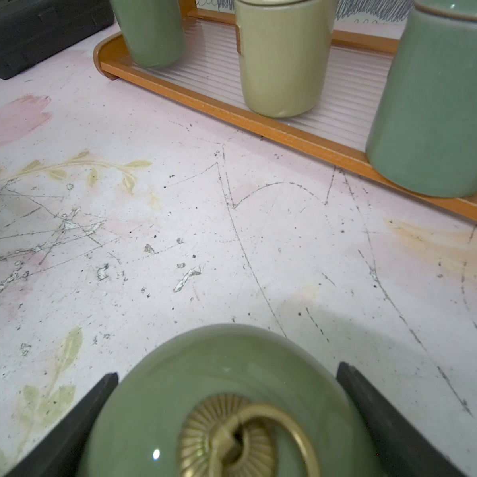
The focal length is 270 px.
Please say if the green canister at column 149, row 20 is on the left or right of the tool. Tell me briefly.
Left, no doubt.

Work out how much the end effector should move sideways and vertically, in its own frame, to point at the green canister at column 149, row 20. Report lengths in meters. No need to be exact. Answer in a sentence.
You'd move 0.09 metres left and 0.15 metres up.

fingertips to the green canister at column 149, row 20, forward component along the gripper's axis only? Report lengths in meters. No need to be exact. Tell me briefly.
0.30 metres forward.

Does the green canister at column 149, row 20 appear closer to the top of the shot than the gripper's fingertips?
Yes.

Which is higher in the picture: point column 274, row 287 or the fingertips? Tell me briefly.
In the picture, point column 274, row 287 appears higher than the fingertips.

